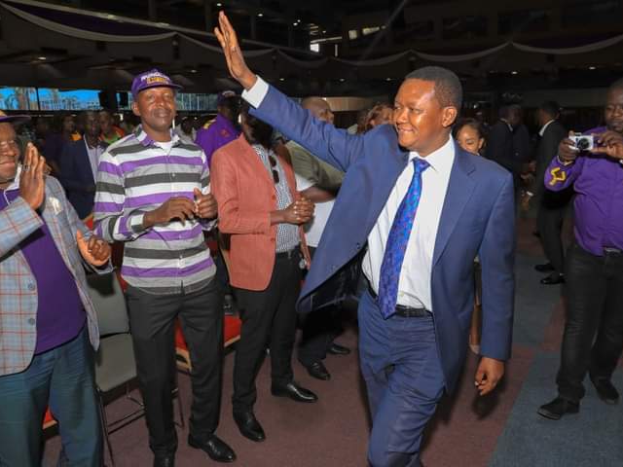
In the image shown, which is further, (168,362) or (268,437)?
(268,437)

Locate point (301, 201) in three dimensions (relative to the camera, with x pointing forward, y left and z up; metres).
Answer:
(2.55, 0.05, 0.16)

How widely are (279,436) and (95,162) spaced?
393cm

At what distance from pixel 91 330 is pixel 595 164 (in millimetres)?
2818

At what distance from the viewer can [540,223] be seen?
559cm

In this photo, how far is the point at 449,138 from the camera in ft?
6.42

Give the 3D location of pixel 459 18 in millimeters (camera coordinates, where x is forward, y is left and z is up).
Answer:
(18258, -5479, 7928)

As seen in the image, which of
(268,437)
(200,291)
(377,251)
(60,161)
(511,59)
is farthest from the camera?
(511,59)

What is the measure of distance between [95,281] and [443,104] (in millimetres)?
2086

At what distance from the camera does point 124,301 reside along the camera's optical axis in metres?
2.86

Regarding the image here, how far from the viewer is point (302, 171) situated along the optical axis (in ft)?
11.0

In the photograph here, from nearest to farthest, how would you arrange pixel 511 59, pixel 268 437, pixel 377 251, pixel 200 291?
pixel 377 251, pixel 200 291, pixel 268 437, pixel 511 59

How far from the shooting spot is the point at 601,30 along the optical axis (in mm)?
15651

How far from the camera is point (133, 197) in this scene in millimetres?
2321

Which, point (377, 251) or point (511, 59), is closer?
point (377, 251)

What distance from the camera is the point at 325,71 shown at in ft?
35.4

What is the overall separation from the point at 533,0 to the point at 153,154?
59.2ft

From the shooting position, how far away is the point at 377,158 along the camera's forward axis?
1942 mm

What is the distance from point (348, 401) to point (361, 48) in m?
19.9

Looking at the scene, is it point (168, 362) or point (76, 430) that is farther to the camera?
point (168, 362)

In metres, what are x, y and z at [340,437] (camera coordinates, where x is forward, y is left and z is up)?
(2.95, -0.17, -1.22)

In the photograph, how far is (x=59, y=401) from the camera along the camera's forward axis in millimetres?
2038

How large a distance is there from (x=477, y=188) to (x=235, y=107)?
10.4 ft
